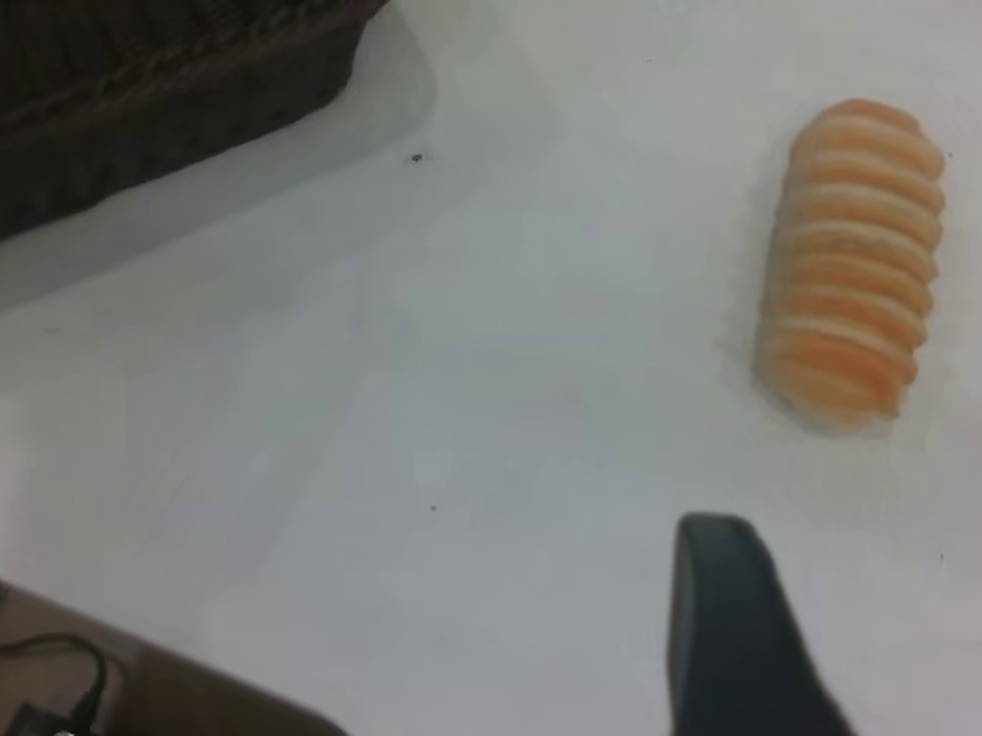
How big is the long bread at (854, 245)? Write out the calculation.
Real size ~ 14.1 cm
Opposite edges: (829, 429), (875, 103)
Size in the image = sqrt((875 - 829)**2 + (429 - 103)**2) = 329 px
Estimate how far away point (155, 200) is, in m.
0.522
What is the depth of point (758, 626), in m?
0.099
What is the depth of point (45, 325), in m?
0.495
